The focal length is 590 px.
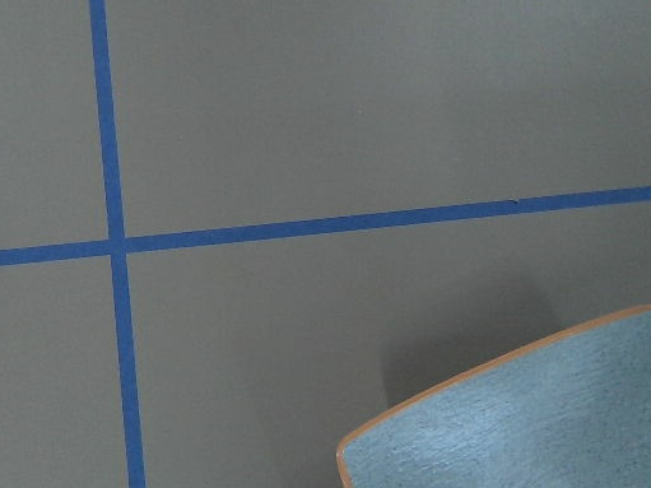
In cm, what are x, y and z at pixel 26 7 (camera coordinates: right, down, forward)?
(-19.7, -15.6, 38.1)

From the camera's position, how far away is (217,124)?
0.391m

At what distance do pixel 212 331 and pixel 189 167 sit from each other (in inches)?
4.27

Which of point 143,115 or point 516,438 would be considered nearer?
point 516,438

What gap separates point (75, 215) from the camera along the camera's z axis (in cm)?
37.2

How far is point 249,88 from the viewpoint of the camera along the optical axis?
1.299 ft

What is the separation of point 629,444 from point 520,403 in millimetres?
72

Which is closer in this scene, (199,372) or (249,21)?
(199,372)

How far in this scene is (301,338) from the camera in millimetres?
384

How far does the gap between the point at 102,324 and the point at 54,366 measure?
3.9 centimetres

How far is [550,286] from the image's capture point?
410mm

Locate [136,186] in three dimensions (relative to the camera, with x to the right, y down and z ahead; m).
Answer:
(-0.123, -0.037, 0.379)

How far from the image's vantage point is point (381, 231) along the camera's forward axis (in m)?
0.398

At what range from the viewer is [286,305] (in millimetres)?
385

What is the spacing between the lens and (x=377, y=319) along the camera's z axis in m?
0.392

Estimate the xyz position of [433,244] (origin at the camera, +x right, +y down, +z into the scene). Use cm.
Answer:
(7.3, 0.0, 40.2)

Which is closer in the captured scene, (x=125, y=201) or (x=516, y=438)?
(x=516, y=438)

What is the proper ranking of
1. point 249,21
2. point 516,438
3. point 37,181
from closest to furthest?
point 516,438 → point 37,181 → point 249,21

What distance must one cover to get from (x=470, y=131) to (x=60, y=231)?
0.281 meters

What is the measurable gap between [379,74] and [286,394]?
8.81 inches

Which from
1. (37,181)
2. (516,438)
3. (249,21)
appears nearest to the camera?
(516,438)

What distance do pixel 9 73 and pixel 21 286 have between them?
139 mm

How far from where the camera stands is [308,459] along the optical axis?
0.377 metres
